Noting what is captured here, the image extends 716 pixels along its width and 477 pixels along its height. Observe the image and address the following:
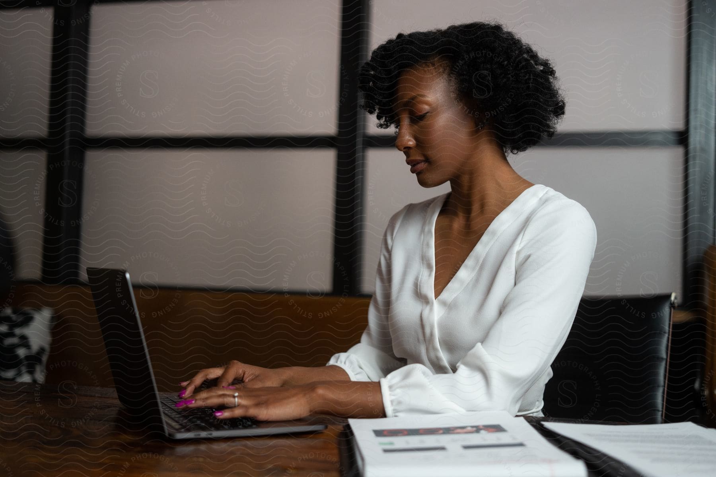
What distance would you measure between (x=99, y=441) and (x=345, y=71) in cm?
146

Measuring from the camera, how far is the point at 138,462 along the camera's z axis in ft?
1.87

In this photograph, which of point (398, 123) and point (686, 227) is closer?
point (398, 123)

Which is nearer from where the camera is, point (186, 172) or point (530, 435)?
point (530, 435)

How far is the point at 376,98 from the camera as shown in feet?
4.05

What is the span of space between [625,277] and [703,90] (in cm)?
57

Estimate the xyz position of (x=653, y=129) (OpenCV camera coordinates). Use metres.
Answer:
(0.84, -0.31, 1.67)

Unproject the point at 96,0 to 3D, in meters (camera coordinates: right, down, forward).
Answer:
(-0.95, -0.86, 2.13)

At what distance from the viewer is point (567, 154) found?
5.72 ft

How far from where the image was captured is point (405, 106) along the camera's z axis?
3.60ft

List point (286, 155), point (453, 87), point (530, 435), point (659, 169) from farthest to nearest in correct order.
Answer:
point (286, 155), point (659, 169), point (453, 87), point (530, 435)

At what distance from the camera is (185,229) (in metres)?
1.92

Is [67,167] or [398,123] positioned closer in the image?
[398,123]

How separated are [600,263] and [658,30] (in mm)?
674

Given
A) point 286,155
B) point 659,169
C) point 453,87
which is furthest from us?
point 286,155

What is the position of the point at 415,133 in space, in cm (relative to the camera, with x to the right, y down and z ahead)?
(10, -19, 106)

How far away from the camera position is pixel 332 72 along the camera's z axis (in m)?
1.93

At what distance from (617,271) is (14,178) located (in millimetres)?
2084

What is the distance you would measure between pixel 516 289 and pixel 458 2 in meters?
1.11

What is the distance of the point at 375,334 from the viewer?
3.82 feet

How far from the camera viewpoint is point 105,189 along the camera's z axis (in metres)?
2.12

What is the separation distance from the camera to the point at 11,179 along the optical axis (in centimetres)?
216

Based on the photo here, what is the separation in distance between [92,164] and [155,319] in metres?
0.68
